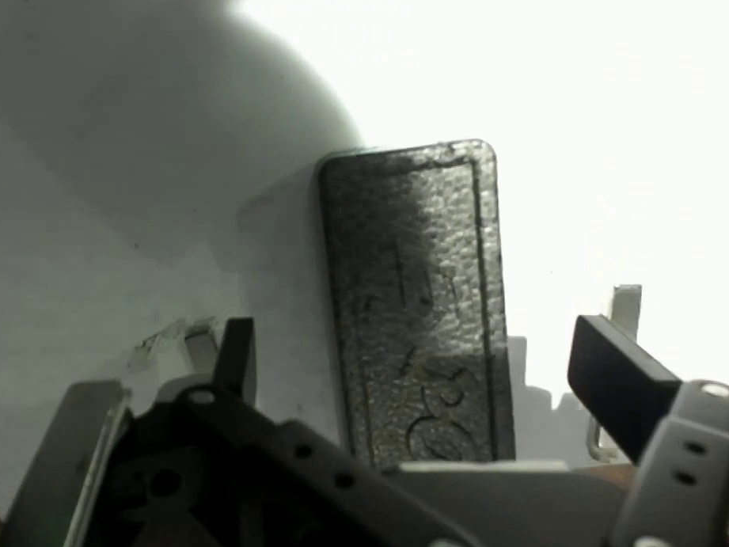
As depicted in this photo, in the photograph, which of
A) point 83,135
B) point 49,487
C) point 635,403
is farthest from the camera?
point 83,135

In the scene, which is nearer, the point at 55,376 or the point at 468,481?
the point at 468,481

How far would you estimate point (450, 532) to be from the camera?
0.07 m

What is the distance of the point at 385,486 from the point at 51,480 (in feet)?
0.17

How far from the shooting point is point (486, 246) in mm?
194

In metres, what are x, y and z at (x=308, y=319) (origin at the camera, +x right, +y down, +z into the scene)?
(-0.020, 0.016, 0.203)

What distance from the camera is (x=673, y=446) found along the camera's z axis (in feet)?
0.32

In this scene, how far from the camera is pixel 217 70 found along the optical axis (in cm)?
18.9

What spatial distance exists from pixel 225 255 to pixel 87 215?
0.05 meters

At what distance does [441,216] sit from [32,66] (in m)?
0.14

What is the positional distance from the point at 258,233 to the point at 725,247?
159 mm

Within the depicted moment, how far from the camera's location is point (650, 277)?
20.9cm

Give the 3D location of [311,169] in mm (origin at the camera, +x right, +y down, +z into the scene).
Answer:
(-18, -35, 196)

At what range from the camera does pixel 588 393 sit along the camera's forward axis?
0.516 feet

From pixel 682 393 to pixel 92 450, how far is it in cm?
11.2

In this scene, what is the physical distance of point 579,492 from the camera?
3.66 inches

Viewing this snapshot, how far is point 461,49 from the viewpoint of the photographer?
194 millimetres

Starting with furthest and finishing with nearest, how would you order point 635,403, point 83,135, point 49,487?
point 83,135
point 635,403
point 49,487

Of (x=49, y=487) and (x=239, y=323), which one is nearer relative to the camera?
(x=49, y=487)

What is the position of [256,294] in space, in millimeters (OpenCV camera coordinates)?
(-38, 7, 201)

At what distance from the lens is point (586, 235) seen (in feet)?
0.67

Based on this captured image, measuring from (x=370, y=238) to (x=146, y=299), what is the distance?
8.2cm

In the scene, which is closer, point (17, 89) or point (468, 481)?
point (468, 481)
